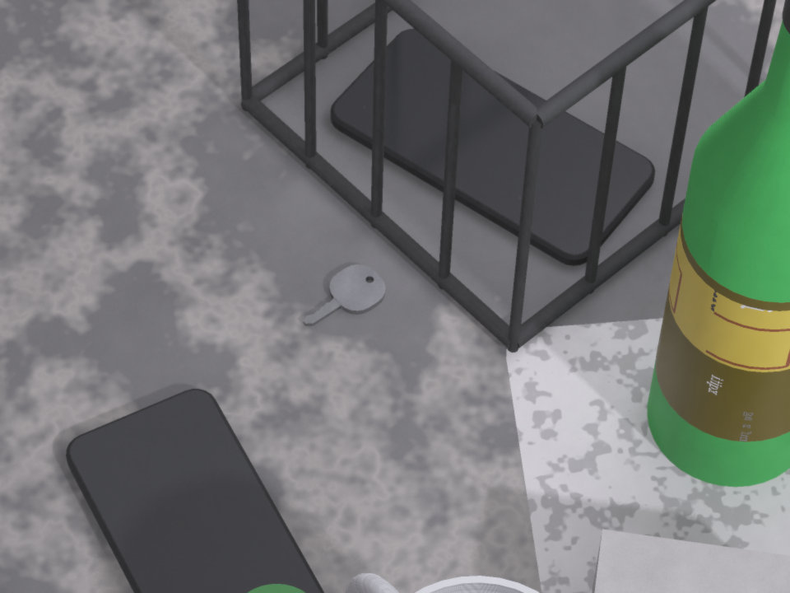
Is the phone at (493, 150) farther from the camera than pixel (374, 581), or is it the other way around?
phone at (493, 150)
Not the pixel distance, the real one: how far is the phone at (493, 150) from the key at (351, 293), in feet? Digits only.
0.4
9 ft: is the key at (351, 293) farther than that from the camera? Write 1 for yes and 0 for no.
0
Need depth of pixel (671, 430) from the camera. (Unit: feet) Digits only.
4.0
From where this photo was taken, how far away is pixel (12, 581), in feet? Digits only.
3.9
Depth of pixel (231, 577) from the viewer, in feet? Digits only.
3.9
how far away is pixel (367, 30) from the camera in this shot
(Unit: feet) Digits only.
4.5
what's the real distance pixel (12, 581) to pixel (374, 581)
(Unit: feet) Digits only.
0.6
